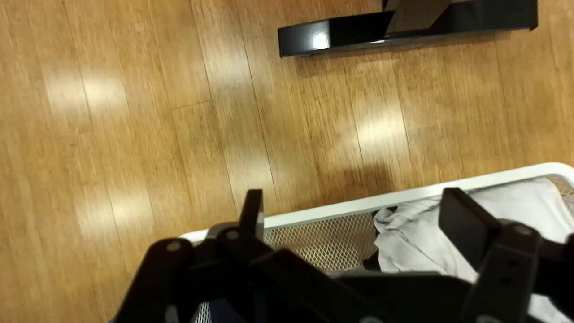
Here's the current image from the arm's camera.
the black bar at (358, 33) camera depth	85.6 cm
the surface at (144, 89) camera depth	105.5 cm
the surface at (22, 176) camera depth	113.8 cm
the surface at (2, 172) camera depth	114.6 cm
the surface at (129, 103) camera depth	106.5 cm
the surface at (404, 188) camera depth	95.4 cm
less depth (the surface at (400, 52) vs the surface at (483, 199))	the surface at (483, 199)
